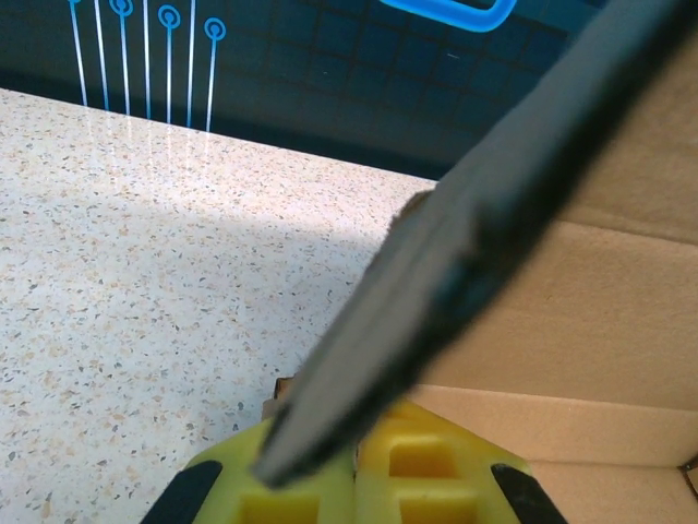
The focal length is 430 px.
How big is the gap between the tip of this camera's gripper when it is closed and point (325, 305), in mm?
200

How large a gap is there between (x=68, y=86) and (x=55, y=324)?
0.26m

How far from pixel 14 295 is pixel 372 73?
0.33 m

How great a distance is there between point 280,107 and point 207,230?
165 mm

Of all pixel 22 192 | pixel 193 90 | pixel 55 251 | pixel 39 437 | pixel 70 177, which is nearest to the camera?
pixel 39 437

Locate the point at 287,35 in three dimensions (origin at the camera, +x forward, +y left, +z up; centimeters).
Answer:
(36.5, 5.3, 19.5)

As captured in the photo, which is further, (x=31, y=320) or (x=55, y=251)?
(x=55, y=251)

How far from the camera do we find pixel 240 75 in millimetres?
386

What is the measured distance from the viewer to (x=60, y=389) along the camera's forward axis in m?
0.21

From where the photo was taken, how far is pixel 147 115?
1.320 ft

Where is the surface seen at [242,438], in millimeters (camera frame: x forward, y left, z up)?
(71, 18, -29)

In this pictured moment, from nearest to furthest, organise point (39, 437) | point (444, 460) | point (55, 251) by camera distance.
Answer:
point (444, 460)
point (39, 437)
point (55, 251)

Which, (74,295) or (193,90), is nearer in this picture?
(74,295)

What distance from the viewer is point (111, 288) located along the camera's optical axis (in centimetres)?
25.4

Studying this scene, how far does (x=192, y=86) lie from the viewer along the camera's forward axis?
38.8 centimetres

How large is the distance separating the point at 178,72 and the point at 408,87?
212 millimetres

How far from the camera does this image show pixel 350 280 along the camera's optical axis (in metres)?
0.32

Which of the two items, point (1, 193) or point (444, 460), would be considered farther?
point (1, 193)

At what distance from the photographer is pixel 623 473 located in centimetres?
25.2

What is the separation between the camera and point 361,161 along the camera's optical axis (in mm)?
457

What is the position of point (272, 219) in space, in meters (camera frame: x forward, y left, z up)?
(0.338, 0.061, 0.033)

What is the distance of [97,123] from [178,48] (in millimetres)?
95

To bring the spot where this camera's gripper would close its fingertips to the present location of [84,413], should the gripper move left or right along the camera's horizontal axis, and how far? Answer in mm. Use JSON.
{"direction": "left", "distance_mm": 129}

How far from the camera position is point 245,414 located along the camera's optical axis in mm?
224

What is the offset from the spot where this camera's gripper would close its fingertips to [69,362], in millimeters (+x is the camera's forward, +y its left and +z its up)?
(123, 145, -18)

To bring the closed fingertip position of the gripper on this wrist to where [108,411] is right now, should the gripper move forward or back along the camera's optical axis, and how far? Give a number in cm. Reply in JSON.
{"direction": "forward", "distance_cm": 11.3}

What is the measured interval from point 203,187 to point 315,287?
129 mm
